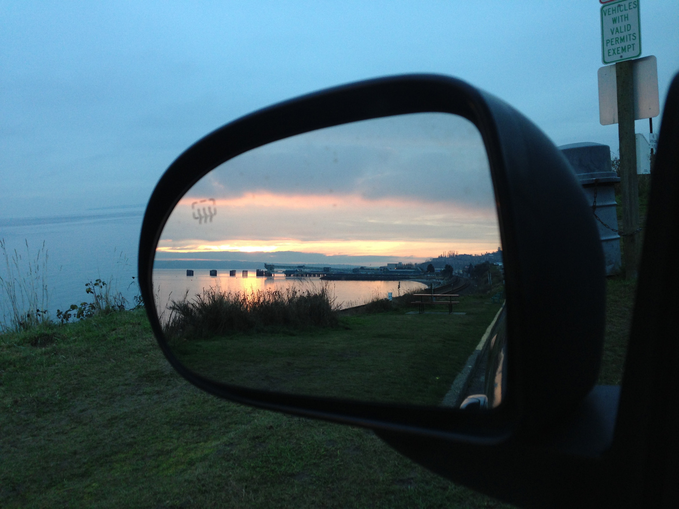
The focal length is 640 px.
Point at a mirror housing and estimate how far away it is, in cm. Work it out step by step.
Pixel: (525, 234)
Edges: (203, 139), (600, 332)
Size in pixels = √((600 − 203)² + (332 − 139)²) = 441 px
Actual size ≈ 24.0 cm
Depth = focal length × actual size ÷ size in pixels = 640 × 24.0 ÷ 441 = 34.8 cm
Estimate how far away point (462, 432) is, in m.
0.349
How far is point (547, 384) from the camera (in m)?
0.327
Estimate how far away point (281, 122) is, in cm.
47.3
